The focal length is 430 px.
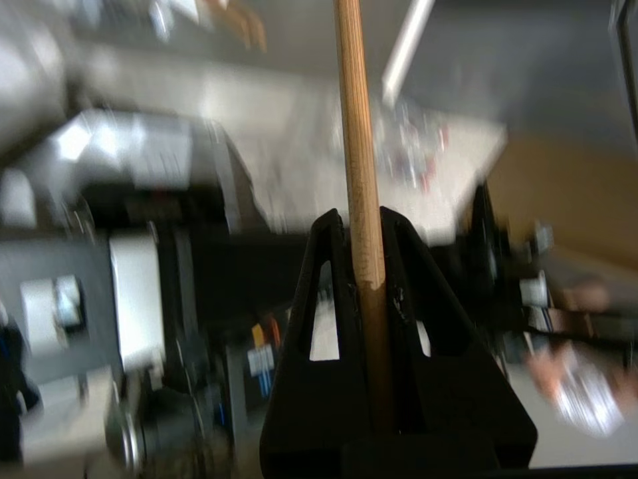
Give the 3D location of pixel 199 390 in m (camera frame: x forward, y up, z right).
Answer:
(0.541, -0.189, -0.151)

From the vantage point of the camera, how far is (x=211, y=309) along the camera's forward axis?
20.72 inches

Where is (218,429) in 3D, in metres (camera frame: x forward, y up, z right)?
(0.570, -0.251, -0.133)

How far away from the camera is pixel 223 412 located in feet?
1.836

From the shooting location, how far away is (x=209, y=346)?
533mm

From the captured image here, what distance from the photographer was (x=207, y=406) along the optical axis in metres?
0.552

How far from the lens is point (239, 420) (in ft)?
1.830

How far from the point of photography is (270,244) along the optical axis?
0.554 metres

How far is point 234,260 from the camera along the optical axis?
0.539m

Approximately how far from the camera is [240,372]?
21.52 inches

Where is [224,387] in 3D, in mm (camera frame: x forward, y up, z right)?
(547, -187, -120)

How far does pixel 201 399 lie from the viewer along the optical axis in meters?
0.544
